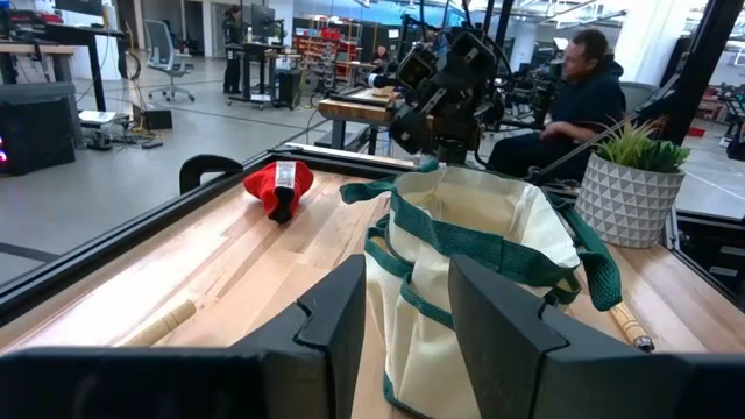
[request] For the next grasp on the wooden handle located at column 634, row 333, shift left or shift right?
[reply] right
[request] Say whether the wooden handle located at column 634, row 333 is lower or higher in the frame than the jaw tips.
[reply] lower
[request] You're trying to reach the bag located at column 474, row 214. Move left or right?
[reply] right
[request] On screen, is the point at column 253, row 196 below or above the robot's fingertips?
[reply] above
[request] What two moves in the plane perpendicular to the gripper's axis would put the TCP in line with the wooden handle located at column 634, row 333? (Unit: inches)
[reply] right by 9.9 in, down by 7.4 in
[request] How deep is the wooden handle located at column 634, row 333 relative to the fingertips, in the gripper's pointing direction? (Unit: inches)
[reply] 8.5 in
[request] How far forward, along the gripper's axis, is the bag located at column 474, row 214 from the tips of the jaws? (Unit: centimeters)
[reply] 26.1 cm
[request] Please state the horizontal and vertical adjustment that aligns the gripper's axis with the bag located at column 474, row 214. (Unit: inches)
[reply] right by 3.5 in, down by 3.0 in
